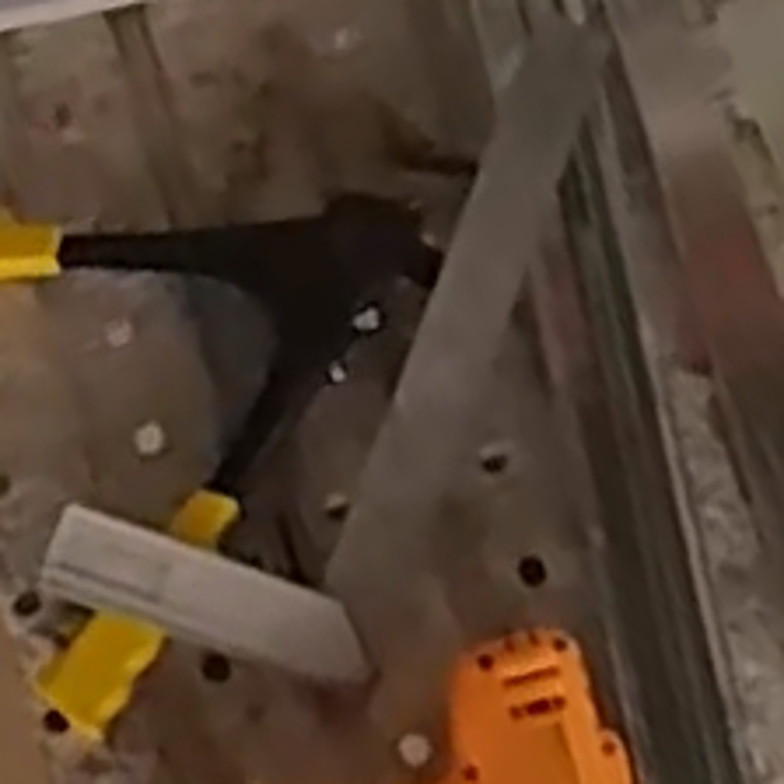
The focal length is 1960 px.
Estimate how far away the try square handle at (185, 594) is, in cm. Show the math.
Opposite edges: (48, 543), (366, 656)
Actual size ≈ 13.6 cm
Size in pixels = √((366 - 48)² + (656 - 543)²) = 337 px
Depth = focal length · actual size / size in pixels = 1960 · 13.6 / 337 = 79.1 cm
